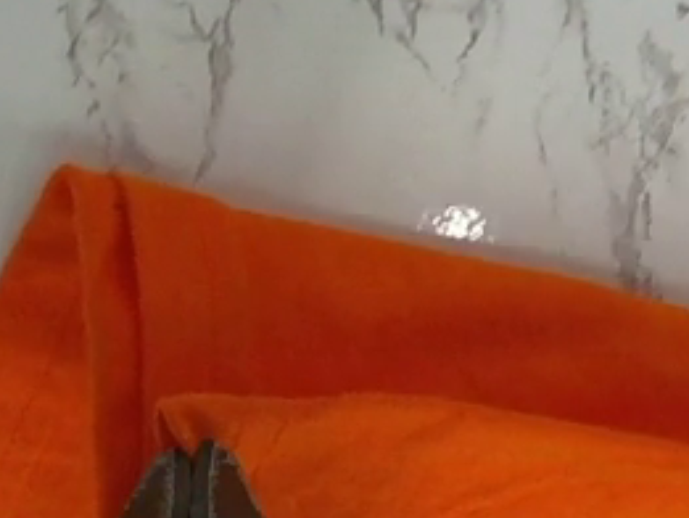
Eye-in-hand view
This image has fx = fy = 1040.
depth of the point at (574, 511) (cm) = 24
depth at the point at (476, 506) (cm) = 23
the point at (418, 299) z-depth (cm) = 21
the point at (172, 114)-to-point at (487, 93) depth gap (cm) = 3
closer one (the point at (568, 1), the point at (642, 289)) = point at (568, 1)
